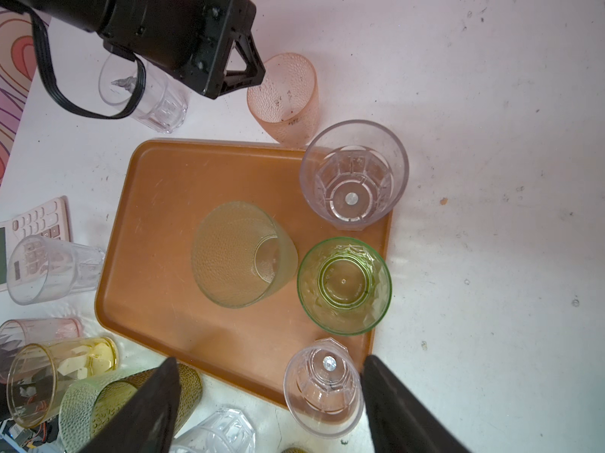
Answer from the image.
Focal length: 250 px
What's the camera depth reading for pixel x=264, y=168 (centimetres)? Number only. Answer: 32.6
Work out how far pixel x=354, y=283 is from pixel x=410, y=342. Use centimetres. Number only. Answer: 7.2
Between pixel x=324, y=106 and pixel x=328, y=100, what's the distance (centimetres)? Number only. Answer: 0.8
Report the depth value at pixel x=410, y=342. Use centimetres. Number only. Answer: 26.9
Does pixel x=88, y=67 lie beyond 22 centimeters of the camera? Return a boolean. Answer: True
From where the camera is, is pixel x=354, y=283 the more distant one compared to pixel x=324, y=106? Return a boolean. Answer: False
Pixel x=498, y=432 vs pixel x=328, y=100, which is nearer the lens? Answer: pixel x=498, y=432
